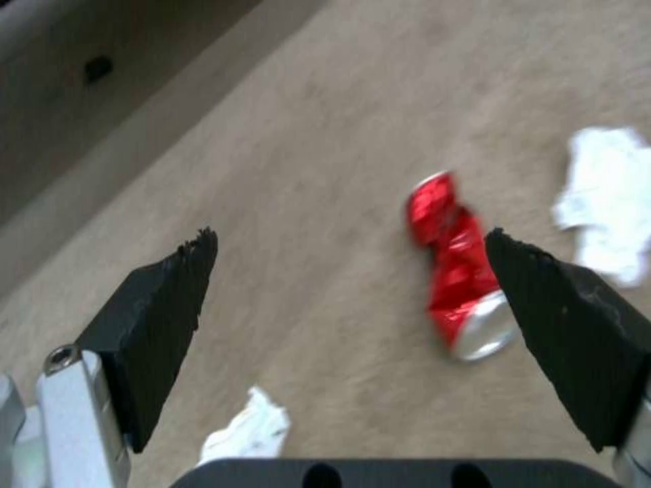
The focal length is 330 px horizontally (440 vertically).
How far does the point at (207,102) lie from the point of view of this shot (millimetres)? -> Roughly 518 millimetres.
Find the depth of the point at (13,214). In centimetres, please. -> Roughly 51 centimetres.
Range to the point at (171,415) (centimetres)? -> Roughly 29 centimetres.
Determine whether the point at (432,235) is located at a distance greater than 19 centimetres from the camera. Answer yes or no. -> Yes.
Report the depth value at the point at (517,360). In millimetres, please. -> Roughly 243 millimetres.
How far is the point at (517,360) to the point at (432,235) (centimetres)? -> Roughly 9 centimetres.
